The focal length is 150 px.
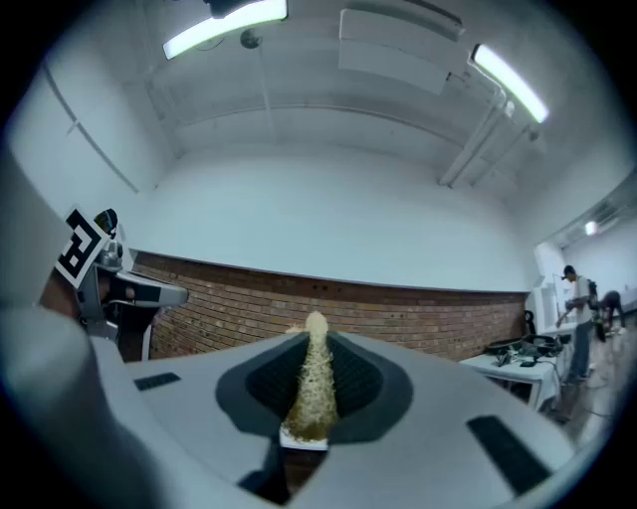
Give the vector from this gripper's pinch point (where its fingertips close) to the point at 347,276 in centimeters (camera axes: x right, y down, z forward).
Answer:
(21.3, 8.6, 95.4)

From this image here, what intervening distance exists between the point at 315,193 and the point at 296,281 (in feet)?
2.682

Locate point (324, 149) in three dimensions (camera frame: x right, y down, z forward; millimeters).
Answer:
(71, -1311, 1599)

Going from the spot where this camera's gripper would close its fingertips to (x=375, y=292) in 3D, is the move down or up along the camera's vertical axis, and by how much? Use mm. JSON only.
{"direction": "down", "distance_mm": 233}

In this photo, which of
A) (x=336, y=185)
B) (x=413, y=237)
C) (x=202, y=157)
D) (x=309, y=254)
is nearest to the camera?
(x=309, y=254)

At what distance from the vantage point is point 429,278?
1.074 m

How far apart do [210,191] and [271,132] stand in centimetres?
99.0

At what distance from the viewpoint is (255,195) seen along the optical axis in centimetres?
130.9

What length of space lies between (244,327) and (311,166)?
1.652 m

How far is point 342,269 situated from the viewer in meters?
1.077

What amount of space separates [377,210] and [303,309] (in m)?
1.073

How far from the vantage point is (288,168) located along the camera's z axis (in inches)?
57.12

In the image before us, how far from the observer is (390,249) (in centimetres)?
115.4

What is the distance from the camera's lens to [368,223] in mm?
1234

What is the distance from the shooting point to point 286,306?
109.8 centimetres

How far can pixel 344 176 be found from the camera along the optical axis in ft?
4.705

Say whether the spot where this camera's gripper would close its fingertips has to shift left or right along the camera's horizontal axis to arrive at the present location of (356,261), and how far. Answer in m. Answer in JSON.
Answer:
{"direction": "right", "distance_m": 0.288}

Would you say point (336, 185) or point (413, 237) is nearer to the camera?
point (413, 237)

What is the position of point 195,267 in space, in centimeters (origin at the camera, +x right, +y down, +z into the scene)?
(-115.1, 9.7, 117.5)

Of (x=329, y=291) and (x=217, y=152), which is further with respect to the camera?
(x=217, y=152)

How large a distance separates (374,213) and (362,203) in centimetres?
14.5

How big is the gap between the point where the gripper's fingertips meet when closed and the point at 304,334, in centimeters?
0.9

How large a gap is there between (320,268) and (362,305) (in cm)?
44.3

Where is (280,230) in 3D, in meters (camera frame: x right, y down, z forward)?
(-0.312, -0.220, 1.178)

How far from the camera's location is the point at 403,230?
122.8 centimetres

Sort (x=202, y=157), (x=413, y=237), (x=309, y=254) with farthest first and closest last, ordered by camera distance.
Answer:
(x=202, y=157) → (x=413, y=237) → (x=309, y=254)
